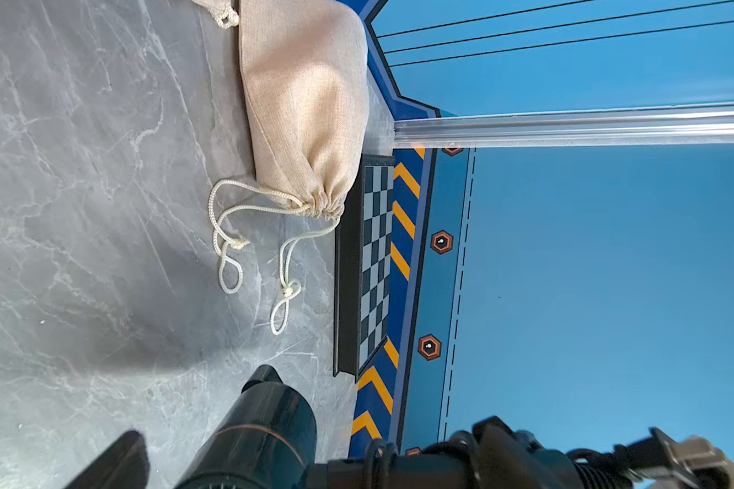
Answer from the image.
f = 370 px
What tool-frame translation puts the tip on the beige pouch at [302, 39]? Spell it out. left by one centimetre; up by nine centimetres; forward by thirty-one centimetres
